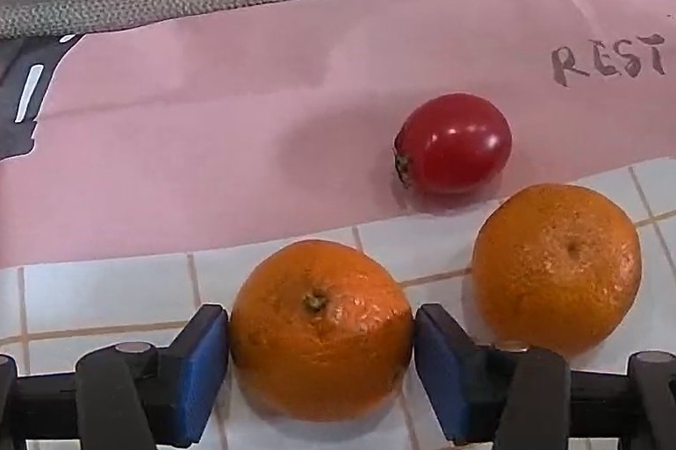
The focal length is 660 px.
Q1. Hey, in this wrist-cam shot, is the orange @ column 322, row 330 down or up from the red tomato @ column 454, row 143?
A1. Down.

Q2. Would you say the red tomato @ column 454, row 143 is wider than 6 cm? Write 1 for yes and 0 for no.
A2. 0

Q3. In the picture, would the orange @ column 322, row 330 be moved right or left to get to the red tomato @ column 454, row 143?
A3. Right.

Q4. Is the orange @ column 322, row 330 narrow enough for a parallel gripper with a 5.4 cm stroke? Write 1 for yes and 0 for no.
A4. 1

